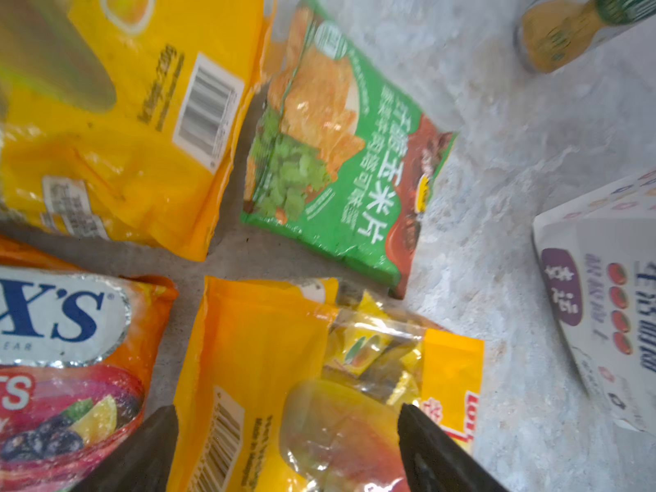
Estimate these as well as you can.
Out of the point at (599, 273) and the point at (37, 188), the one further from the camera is the point at (599, 273).
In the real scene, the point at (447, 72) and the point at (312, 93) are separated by 17.4 centimeters, point to point.
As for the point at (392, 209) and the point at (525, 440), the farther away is the point at (525, 440).
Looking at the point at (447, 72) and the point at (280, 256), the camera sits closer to the point at (280, 256).
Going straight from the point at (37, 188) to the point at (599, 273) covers 35.8 centimeters.
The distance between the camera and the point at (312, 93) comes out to 15.4 centimeters.
